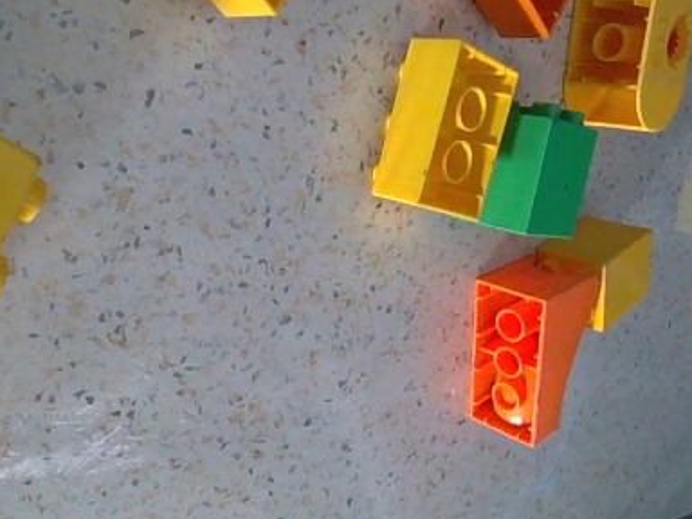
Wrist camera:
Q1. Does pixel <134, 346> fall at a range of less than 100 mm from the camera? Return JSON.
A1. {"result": false}

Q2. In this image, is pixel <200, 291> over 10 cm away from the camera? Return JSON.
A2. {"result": true}

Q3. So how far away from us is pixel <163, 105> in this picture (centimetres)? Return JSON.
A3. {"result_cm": 17.0}

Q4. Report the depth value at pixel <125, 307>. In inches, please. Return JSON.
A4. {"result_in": 6.9}

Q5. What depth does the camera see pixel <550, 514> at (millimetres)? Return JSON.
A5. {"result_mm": 375}

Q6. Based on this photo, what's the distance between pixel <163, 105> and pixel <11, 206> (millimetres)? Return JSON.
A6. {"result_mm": 58}

